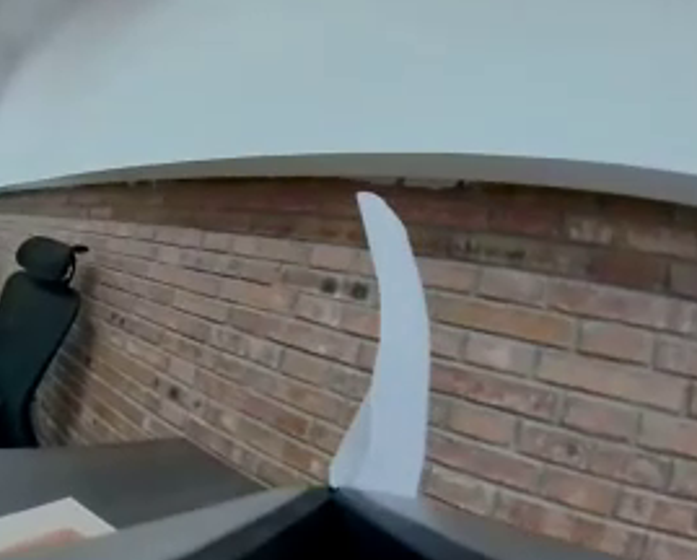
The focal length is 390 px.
Looking at this photo, what's the depth of pixel column 472, row 286, in cm? Reply in plain English.
67.0 cm from the camera.

Looking at this photo, what's the depth of pixel column 402, row 146, in cm? Reply in plain English.
63.9 cm from the camera.

Looking at this photo, what's the depth of pixel column 24, row 154, in cm? Reply in plain English.
182.1 cm from the camera.

Looking at this photo, what's the depth of pixel column 125, row 47, in cm? Reply in plain English.
137.9 cm from the camera.

